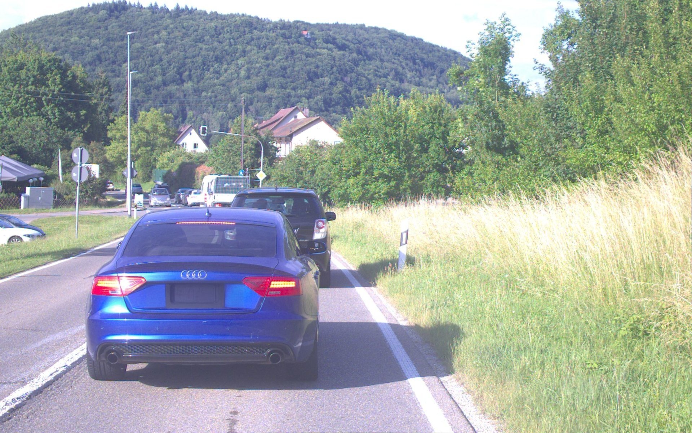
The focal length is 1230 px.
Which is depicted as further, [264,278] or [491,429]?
[264,278]

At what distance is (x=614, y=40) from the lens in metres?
28.5

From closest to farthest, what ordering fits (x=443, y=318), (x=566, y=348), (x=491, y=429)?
1. (x=491, y=429)
2. (x=566, y=348)
3. (x=443, y=318)

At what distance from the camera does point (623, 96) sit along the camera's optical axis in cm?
2661

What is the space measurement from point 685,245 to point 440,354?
2886 mm

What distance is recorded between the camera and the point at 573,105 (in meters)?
28.3

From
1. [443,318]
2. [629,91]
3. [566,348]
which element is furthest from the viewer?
[629,91]

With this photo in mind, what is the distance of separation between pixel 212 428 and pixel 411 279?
11435 mm

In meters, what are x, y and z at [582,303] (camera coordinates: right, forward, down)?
(2.64, 13.64, 1.00)

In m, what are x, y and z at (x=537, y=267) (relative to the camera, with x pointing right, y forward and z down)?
(2.73, 17.40, 0.77)

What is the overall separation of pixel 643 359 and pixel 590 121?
17671 mm

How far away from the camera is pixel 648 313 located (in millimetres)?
12120

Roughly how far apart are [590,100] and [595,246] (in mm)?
10658

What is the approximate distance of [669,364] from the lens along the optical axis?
958 centimetres

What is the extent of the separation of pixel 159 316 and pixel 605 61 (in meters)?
21.5

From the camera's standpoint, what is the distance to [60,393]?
9.28 metres

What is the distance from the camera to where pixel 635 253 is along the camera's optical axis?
13.8 metres

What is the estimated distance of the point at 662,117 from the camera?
21.8 meters

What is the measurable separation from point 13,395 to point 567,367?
13.8 feet

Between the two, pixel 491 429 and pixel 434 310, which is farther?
pixel 434 310

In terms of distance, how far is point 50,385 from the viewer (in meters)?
9.76

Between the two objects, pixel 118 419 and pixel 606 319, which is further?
pixel 606 319

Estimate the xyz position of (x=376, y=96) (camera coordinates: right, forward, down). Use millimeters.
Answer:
(1673, 63633, -5927)
